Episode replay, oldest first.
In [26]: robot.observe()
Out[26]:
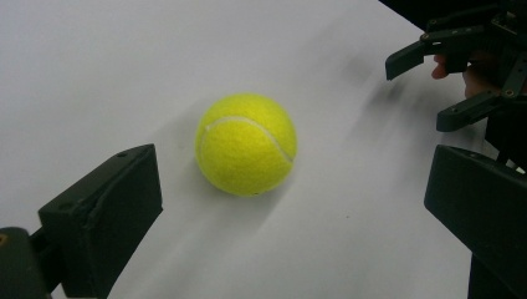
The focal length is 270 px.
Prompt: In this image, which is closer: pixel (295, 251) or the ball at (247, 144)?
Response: the ball at (247, 144)

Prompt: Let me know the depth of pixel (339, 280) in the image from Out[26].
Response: about 7.4 inches

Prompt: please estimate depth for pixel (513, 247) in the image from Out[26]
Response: about 2.5 inches

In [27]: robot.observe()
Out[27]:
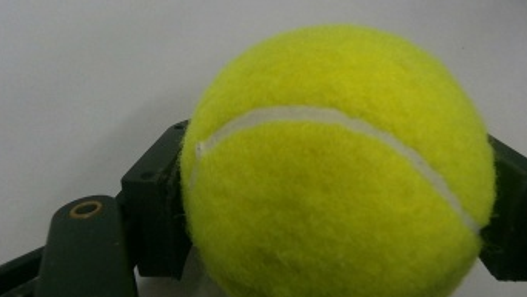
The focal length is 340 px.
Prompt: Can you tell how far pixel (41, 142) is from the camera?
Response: about 4.3 inches

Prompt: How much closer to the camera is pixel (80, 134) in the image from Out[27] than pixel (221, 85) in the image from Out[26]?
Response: 5.1 inches

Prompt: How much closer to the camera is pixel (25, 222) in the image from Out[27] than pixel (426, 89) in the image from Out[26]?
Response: 9.4 inches

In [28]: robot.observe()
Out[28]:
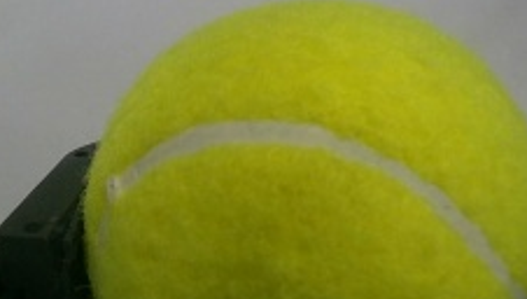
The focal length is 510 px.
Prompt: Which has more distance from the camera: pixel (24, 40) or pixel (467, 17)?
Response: pixel (467, 17)

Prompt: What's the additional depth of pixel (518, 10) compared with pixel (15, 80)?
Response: about 3.3 inches

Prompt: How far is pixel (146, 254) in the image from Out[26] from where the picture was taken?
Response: about 6.2 inches

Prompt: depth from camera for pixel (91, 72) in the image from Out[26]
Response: about 8.1 inches

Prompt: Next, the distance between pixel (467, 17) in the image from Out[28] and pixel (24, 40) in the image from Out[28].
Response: about 8.6 inches

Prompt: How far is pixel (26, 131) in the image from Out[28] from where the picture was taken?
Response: about 7.6 inches

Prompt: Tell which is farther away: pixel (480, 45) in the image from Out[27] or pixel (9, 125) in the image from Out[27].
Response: pixel (480, 45) in the image from Out[27]

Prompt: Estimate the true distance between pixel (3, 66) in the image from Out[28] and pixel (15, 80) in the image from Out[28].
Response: about 0.3 inches

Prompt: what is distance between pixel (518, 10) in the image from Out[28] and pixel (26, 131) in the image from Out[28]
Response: about 10.2 inches

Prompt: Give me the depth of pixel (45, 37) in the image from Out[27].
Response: about 4.8 inches

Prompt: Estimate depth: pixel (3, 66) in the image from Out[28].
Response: about 8.0 inches

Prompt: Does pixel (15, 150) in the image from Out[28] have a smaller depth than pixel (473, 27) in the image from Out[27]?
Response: no

